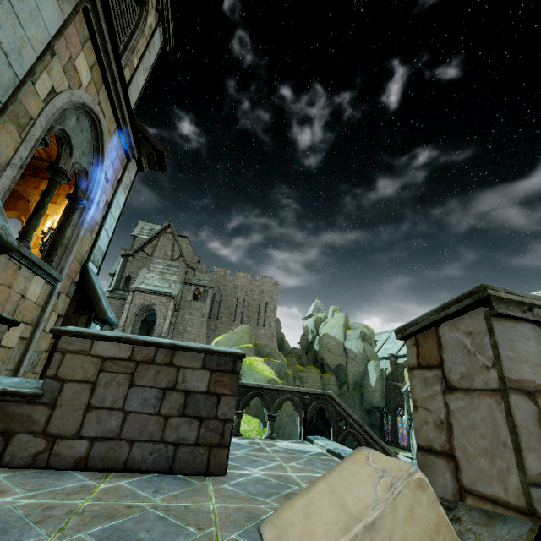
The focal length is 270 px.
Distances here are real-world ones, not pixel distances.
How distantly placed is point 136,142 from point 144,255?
96.8ft

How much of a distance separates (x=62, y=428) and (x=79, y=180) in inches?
176

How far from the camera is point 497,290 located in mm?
1317

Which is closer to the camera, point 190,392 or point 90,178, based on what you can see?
point 190,392

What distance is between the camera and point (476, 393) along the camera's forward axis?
1279 millimetres

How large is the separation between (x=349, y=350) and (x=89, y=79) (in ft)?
124

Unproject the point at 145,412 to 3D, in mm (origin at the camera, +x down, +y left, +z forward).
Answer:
(1940, 1698, 3684)

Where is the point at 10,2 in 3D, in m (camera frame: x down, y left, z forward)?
(-2.96, 2.87, 2.99)

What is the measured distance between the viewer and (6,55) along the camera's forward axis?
10.1 feet

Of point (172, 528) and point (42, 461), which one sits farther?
point (42, 461)

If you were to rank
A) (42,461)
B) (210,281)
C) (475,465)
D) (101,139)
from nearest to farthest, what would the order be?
(475,465) < (42,461) < (101,139) < (210,281)

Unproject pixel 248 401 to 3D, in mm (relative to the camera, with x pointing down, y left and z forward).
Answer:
(3387, 581, 7016)

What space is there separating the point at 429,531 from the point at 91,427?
3.95 metres

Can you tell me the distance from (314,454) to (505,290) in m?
5.65

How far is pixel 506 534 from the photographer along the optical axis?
102cm

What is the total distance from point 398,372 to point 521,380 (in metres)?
45.4

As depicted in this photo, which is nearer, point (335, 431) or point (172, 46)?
point (335, 431)

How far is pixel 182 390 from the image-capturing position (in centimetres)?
389

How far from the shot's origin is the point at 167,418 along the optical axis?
372 cm

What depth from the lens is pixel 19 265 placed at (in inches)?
157

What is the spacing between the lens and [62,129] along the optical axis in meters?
4.40

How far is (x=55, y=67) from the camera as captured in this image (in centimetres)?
393

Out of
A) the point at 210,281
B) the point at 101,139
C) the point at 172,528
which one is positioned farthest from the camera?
the point at 210,281
